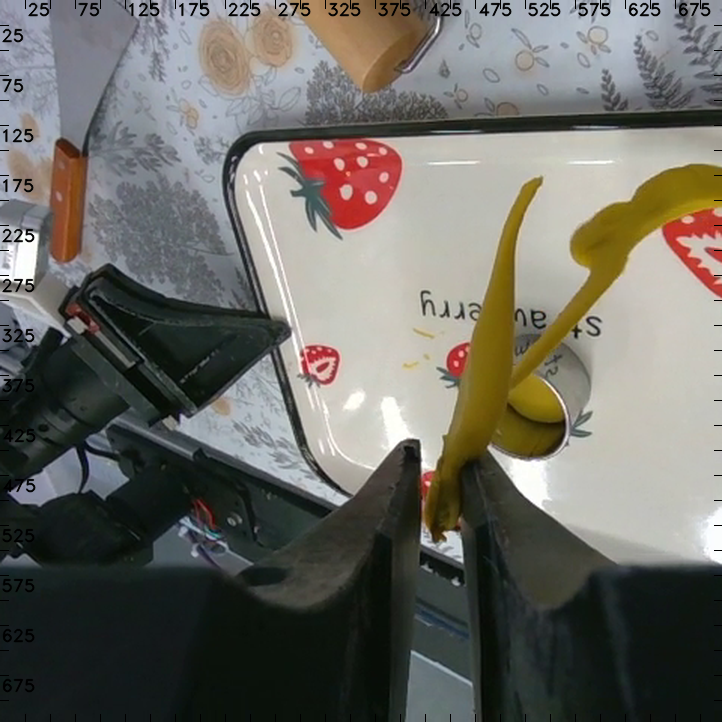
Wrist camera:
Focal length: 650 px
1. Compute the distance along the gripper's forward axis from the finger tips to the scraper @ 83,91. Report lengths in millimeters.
344
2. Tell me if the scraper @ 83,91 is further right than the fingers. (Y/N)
N
